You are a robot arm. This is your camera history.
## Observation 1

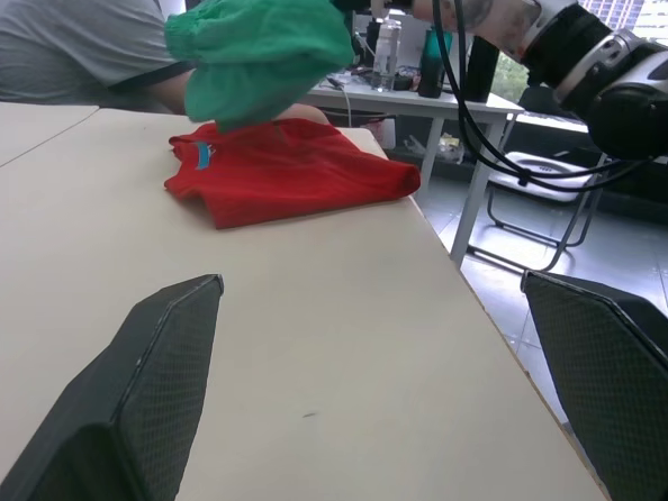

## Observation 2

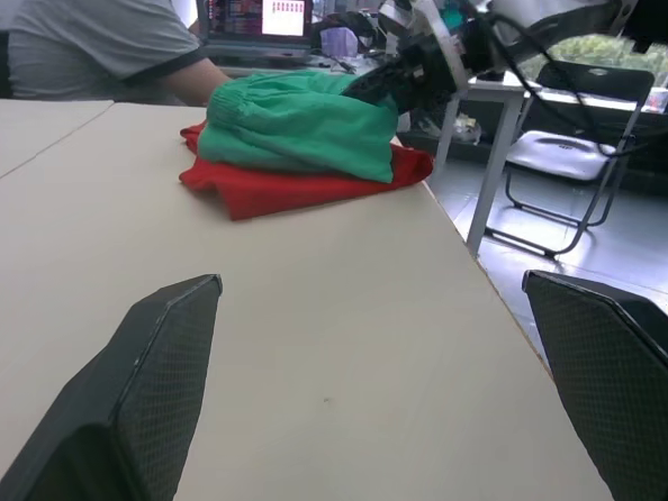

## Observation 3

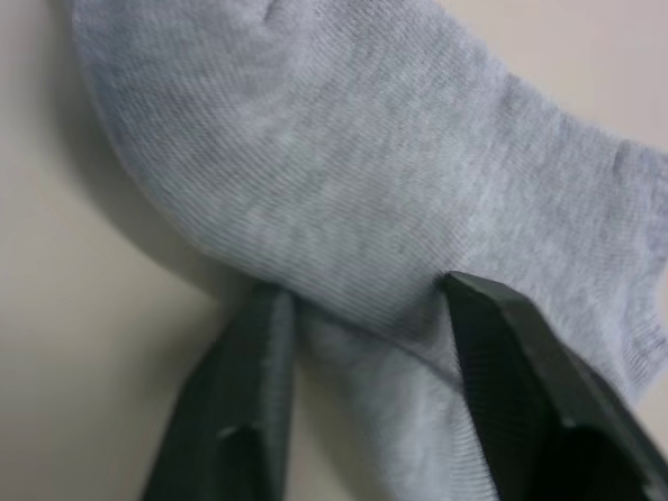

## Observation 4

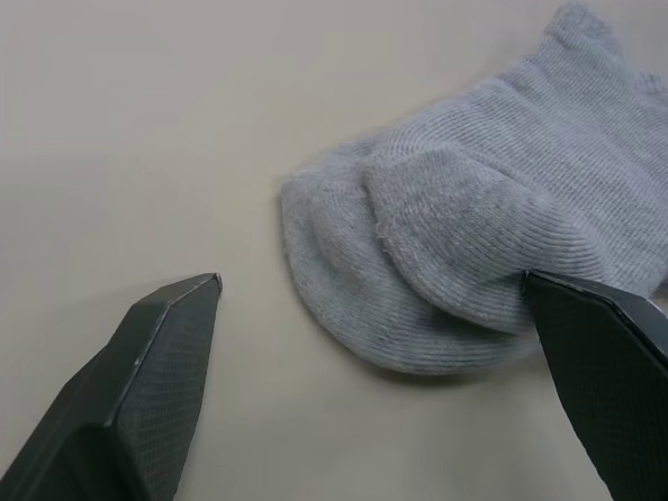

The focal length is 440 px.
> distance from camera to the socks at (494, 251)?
9.0 cm
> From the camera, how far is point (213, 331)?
10.0 cm
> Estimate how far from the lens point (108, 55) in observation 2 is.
83.2 cm
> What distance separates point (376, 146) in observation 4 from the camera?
10.3 cm
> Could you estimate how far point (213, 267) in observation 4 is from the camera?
10.7 cm
